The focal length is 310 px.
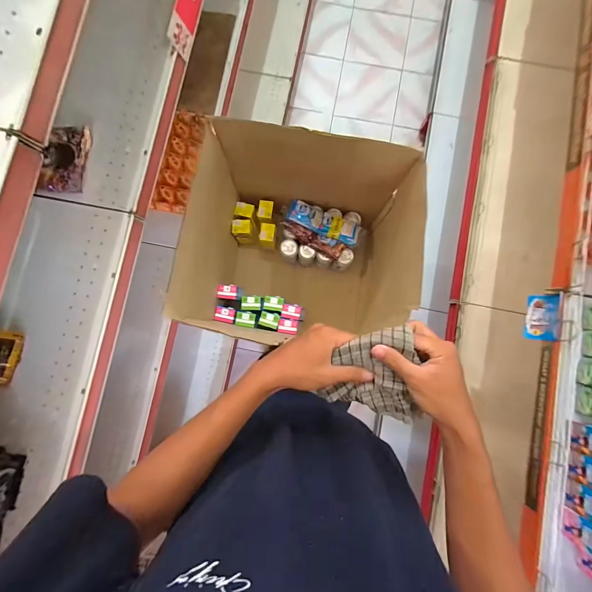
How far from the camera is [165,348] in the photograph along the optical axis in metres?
0.83

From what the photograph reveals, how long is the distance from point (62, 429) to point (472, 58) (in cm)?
191.5

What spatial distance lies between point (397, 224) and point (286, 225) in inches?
11.73

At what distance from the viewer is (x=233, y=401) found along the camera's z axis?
365mm

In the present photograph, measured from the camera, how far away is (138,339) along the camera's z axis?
0.77 m

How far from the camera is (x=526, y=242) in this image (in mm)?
997

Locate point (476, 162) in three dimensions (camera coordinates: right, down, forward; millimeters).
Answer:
(600, -445, 1021)

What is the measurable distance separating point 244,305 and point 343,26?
5.083ft

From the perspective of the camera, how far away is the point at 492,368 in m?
0.95

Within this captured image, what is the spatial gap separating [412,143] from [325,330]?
4.826 feet

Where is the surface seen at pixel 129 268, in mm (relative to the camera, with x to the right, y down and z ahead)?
(-315, -52, 581)

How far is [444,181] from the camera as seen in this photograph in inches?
51.71

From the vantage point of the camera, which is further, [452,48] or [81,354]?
[452,48]

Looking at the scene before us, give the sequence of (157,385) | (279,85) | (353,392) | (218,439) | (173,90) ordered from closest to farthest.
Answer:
(218,439) → (353,392) → (173,90) → (157,385) → (279,85)

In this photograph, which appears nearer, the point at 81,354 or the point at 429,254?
the point at 81,354

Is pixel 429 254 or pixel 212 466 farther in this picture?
pixel 429 254

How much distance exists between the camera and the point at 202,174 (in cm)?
57.0

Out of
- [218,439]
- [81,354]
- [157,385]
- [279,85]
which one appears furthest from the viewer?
[279,85]

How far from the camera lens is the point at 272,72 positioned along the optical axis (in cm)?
132.6

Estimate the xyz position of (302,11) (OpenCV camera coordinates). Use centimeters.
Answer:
(3.1, -126.1, 136.5)

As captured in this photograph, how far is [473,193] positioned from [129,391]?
1.19m

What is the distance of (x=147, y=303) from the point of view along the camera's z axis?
775 mm

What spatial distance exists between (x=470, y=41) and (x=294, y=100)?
2.681 feet
